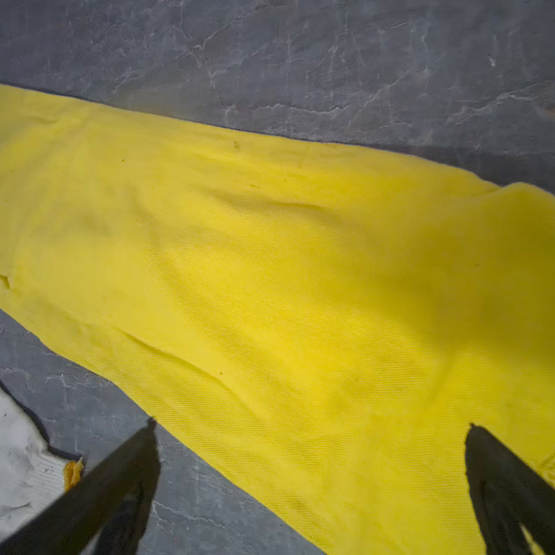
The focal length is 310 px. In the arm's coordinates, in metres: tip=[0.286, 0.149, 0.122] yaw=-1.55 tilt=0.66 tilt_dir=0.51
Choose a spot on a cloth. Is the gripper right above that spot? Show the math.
Cloth: at (326, 303)
Where the gripper would land: (364, 381)
Gap right in the image ~ -0.024 m
Gap up in the image ~ 0.044 m
Image right, in the arm's axes = (cos(yaw), sin(yaw)) = (cos(-1.55), sin(-1.55)) = (0.021, -1.000)
Image up, in the arm's axes = (-sin(yaw), cos(yaw)) = (1.000, 0.021)
Move = gap right * image right + gap up * image up = -0.024 * (0.021, -1.000) + 0.044 * (1.000, 0.021) = (0.043, 0.025) m
Target = tip + move = (0.286, 0.149) + (0.043, 0.025) = (0.329, 0.174) m
Length of the move = sqrt(0.043**2 + 0.025**2) = 0.050 m
Lined up (within 0.02 m)? 0.050 >= 0.02, so no
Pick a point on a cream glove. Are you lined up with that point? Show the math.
Cream glove: at (15, 478)
Where the gripper would land: (364, 381)
Gap right in the image ~ -0.339 m
Gap up in the image ~ -0.114 m
Image right, in the arm's axes = (cos(yaw), sin(yaw)) = (cos(-1.55), sin(-1.55)) = (0.021, -1.000)
Image up, in the arm's axes = (-sin(yaw), cos(yaw)) = (1.000, 0.021)
Move = gap right * image right + gap up * image up = -0.339 * (0.021, -1.000) + (-0.114) * (1.000, 0.021) = (-0.121, 0.337) m
Target = tip + move = (0.286, 0.149) + (-0.121, 0.337) = (0.165, 0.486) m
Length of the move = sqrt((-0.121)**2 + 0.337**2) = 0.358 m
Lined up (within 0.02 m)? 0.358 >= 0.02, so no
